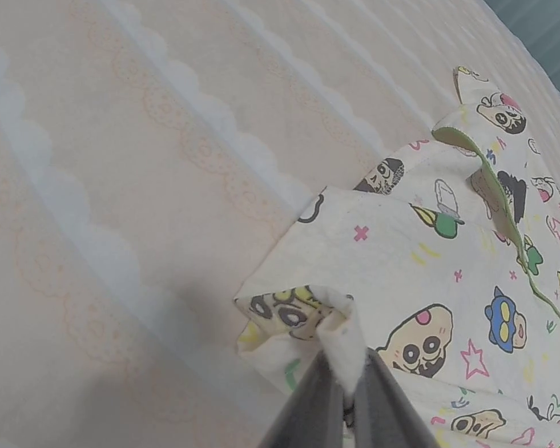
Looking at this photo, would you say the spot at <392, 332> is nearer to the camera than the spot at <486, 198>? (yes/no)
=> Yes
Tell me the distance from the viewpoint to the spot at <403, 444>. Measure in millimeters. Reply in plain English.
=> 52 mm or so.
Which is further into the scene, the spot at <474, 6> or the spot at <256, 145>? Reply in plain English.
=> The spot at <474, 6> is the more distant one.
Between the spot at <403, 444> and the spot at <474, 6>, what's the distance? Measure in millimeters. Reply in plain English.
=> roughly 961 mm
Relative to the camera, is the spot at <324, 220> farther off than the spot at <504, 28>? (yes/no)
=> No
